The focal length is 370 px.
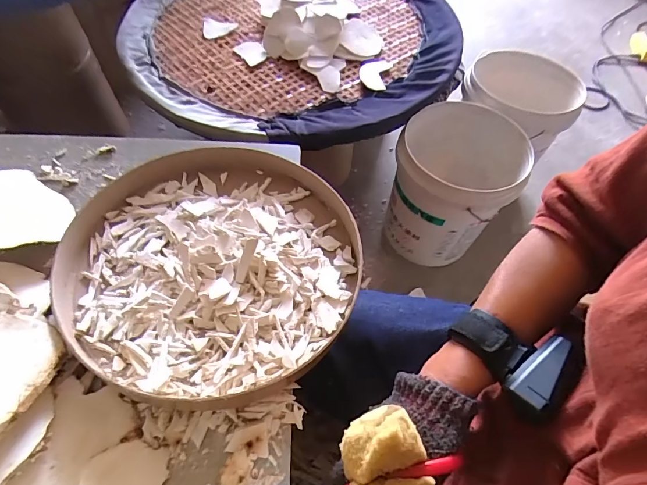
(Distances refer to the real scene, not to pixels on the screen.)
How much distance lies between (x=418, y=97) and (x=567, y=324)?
0.62 m

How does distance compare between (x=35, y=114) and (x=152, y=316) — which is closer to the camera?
(x=152, y=316)

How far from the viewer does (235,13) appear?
1.04 m

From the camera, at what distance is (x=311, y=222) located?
17.99 inches

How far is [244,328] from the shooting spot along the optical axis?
1.183ft

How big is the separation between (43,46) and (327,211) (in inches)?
38.08

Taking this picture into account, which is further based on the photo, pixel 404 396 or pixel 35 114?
pixel 35 114

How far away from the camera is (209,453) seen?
0.33m

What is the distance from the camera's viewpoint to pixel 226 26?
100.3 cm

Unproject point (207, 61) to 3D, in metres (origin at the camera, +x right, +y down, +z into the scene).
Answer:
(-0.286, -0.446, 0.920)

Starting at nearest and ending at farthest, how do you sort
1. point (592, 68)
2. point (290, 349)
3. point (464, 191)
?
1. point (290, 349)
2. point (464, 191)
3. point (592, 68)

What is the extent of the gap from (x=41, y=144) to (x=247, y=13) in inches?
28.53

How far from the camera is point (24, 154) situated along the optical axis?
508mm

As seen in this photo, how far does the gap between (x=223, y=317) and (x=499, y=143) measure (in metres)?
0.79

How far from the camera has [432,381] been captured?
0.985 ft

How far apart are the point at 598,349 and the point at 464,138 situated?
2.471ft

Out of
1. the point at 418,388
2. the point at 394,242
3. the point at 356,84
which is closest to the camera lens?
the point at 418,388

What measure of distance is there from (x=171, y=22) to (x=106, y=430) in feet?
3.49

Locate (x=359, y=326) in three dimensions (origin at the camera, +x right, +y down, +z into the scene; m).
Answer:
(0.042, 0.098, 0.434)

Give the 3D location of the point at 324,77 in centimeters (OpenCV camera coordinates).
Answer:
(0.3, -38.3, 86.7)

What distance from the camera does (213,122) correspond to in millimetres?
800

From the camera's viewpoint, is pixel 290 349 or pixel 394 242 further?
pixel 394 242

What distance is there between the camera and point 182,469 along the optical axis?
0.32 m
